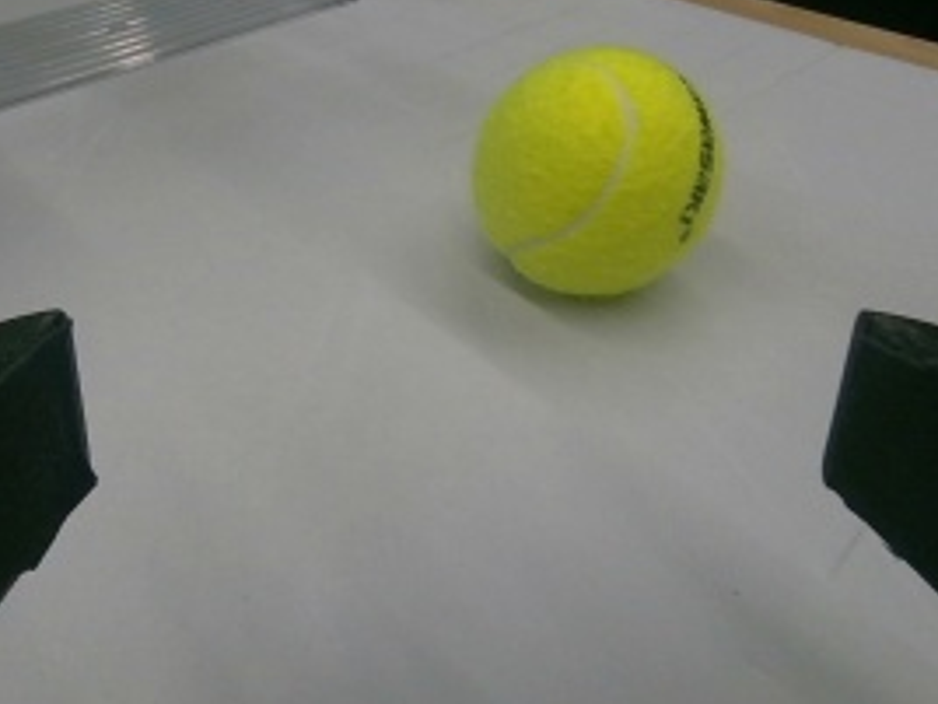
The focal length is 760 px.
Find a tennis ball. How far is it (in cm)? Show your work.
Location: (600, 145)
Edges: (510, 257), (686, 81)
Size in pixels = sqrt((686 - 510)^2 + (257 - 81)^2) = 249 px
Real size ≈ 6.0 cm
Distance = focal length * real size / size in pixels = 760 * 6.0 / 249 = 18.3 cm
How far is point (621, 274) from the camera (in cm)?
19.4
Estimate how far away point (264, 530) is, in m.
0.161
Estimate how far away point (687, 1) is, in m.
0.410
